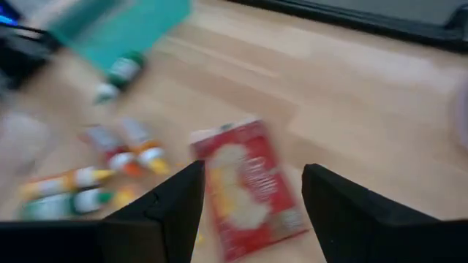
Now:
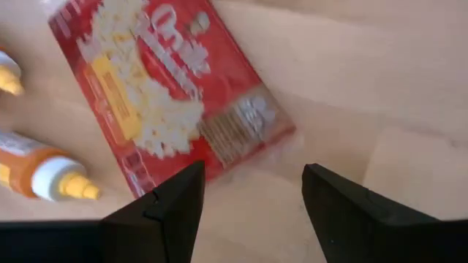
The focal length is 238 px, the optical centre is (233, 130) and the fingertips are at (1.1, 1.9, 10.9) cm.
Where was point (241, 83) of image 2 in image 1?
[288, 203]
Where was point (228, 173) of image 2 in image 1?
[273, 245]
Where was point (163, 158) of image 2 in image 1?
[241, 229]
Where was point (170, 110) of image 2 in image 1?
[249, 206]
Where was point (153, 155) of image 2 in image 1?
[236, 227]
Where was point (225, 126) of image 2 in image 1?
[278, 221]
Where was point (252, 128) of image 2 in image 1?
[290, 225]
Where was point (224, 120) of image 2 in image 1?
[278, 218]
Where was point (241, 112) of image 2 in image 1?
[286, 216]
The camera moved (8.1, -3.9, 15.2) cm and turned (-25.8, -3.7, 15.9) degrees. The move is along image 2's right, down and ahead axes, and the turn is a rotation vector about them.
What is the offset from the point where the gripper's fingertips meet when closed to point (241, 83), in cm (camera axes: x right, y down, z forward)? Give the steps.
Match in image 1: (288, 203)
Lens distortion: small
With the camera's turn undone = (288, 203) rotated by (25.8, 3.7, -15.9) degrees = (306, 75)
Disparity in x = 306 - 241 = 65 px
Pixels from centre = 306 - 233 = 73 px
Depth = (focal length * move right - pixels from centre * move ahead) / disparity = (238 * 8.1 - 73 * 15.2) / 65 = (1927.8 - 1109.6) / 65 = 818.2 / 65 = 12.6 cm
Right of the camera = (x - centre x) * depth / focal length = (241 - 233) * 12.6 / 238 = 0.4 cm
Down from the camera = (y - centre y) * depth / focal length = (83 - 130) * 12.6 / 238 = -2.5 cm
Offset = (right, down, depth) - fingertips = (0.4, -2.5, 12.6) - (1.1, 1.9, 10.9) = (-0.7, -4.4, 1.7) cm
If I closed now, would that point be between the fingertips? no
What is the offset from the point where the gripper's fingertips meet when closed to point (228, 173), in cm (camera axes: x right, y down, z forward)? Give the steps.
Match in image 1: (273, 245)
Lens distortion: small
With the camera's turn undone = (273, 245) rotated by (25.8, 3.7, -15.9) degrees = (298, 116)
Disparity in x = 298 - 228 = 70 px
Pixels from centre = 298 - 233 = 65 px
Depth = (focal length * move right - pixels from centre * move ahead) / disparity = (238 * 8.1 - 65 * 15.2) / 70 = (1927.8 - 988) / 70 = 939.8 / 70 = 13.4 cm
Right of the camera = (x - centre x) * depth / focal length = (228 - 233) * 13.4 / 238 = -0.3 cm
Down from the camera = (y - centre y) * depth / focal length = (173 - 130) * 13.4 / 238 = 2.4 cm
Offset = (right, down, depth) - fingertips = (-0.3, 2.4, 13.4) - (1.1, 1.9, 10.9) = (-1.4, 0.5, 2.5) cm
If I closed now, would that point be between the fingertips? no
